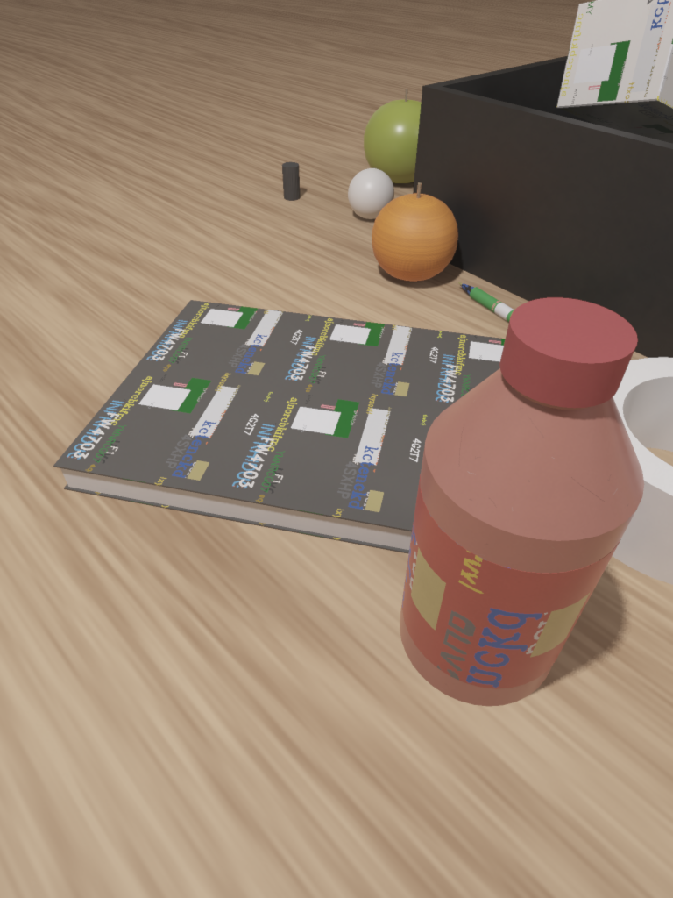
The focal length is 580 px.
Depth comparison between the ball @ [370, 192] and the book @ [280, 421]: which is farther?

ball

I want to know how far the surface at [343, 176] is from the camera. (Unit: m)

0.635

How much further from the lens than the surface at [218, 348] is the surface at [324, 230]? (Unit: m)

0.171

How far is the bottle @ [520, 505] from where the picture was taken? (Unit: m)

0.150

